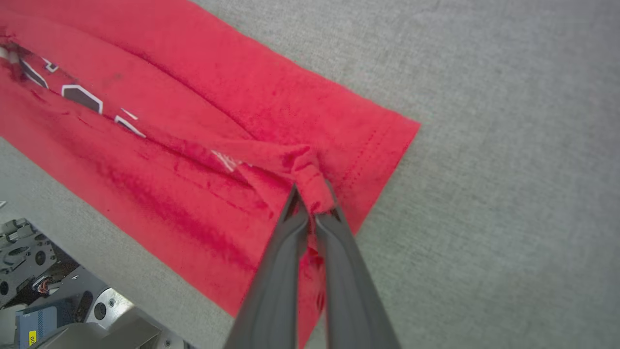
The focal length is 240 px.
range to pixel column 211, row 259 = 14.5 cm
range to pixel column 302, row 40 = 14.0 cm
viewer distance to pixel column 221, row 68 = 15.0 cm
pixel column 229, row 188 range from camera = 14.5 cm
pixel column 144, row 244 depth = 15.5 cm
